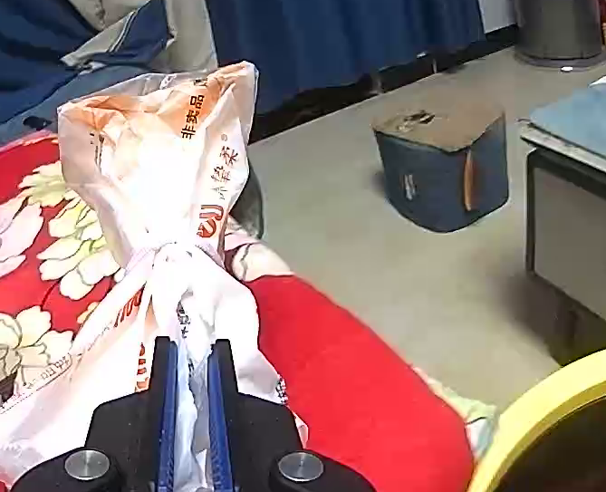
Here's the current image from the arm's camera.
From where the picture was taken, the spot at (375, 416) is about 0.224 m away.
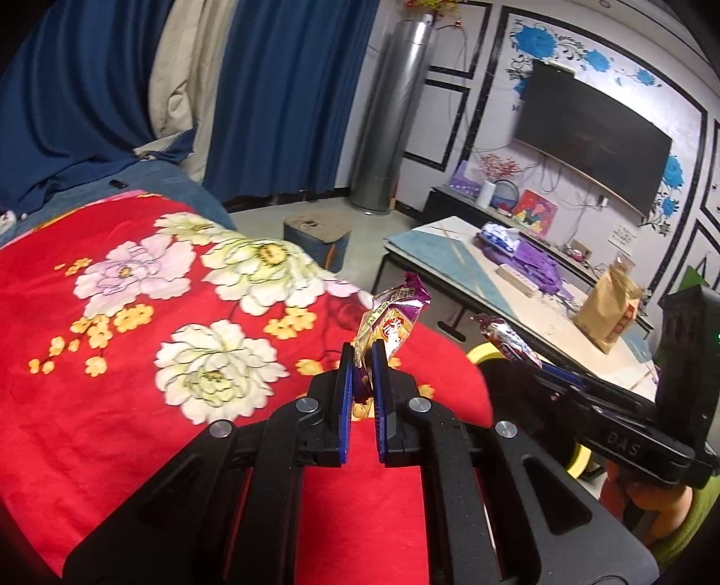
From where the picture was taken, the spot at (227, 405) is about 0.178 m away.
